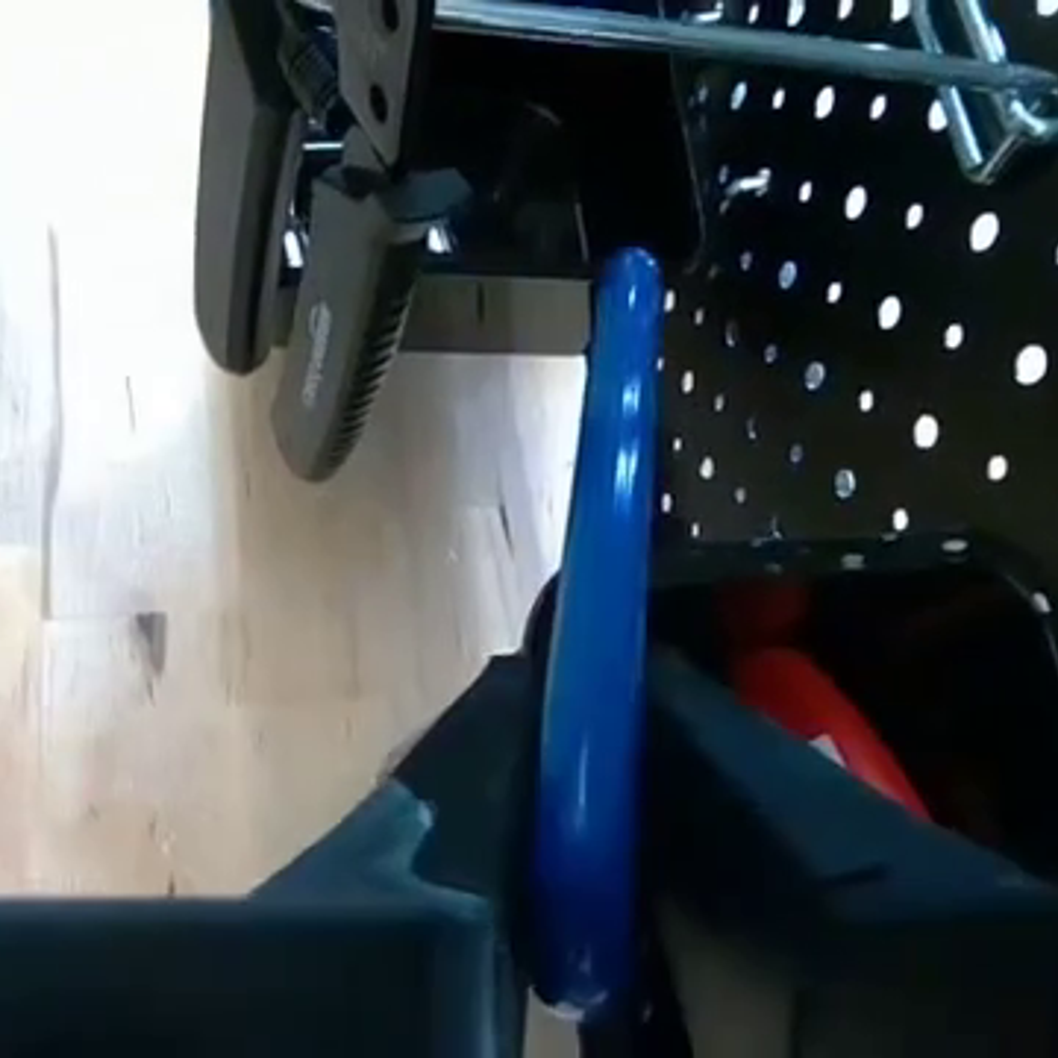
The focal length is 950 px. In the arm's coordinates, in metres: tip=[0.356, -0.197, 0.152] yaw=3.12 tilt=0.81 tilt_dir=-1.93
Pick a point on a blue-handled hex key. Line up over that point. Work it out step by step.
Blue-handled hex key: at (603, 530)
Spot straight below the gripper: (342, 826)
Gap right in the image ≈ -0.006 m, after correcting for the viewing angle (in raw pixels, the point is right of the landing spot)
Gap up in the image ≈ 0.013 m
Image right, in the arm's axes = (cos(yaw), sin(yaw)) = (cos(3.12), sin(3.12)) = (-1.000, 0.022)
Image up, in the arm's axes = (-sin(yaw), cos(yaw)) = (-0.022, -1.000)
Move = gap right × image right + gap up × image up = -0.006 × (-1.000, 0.022) + 0.013 × (-0.022, -1.000) = (0.006, -0.013) m
Goal = tip + move = (0.356, -0.197) + (0.006, -0.013) = (0.362, -0.210) m
Length of the move = √(0.006² + (-0.013)²) = 0.014 m
Lined up before moving (within 0.02 m)? 0.014 < 0.02, so yes
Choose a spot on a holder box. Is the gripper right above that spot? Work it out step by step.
Holder box: at (924, 706)
Spot straight below the gripper: (342, 826)
Gap right in the image ≈ 0.065 m
Gap up in the image ≈ 0.007 m
Image right, in the arm's axes = (cos(yaw), sin(yaw)) = (cos(3.12), sin(3.12)) = (-1.000, 0.022)
Image up, in the arm's axes = (-sin(yaw), cos(yaw)) = (-0.022, -1.000)
Move = gap right × image right + gap up × image up = 0.065 × (-1.000, 0.022) + 0.007 × (-0.022, -1.000) = (-0.065, -0.006) m
Goal = tip + move = (0.356, -0.197) + (-0.065, -0.006) = (0.291, -0.203) m
Length of the move = √((-0.065)² + (-0.006)²) = 0.065 m
Lined up (within 0.02 m)? 0.065 ≥ 0.02, so no
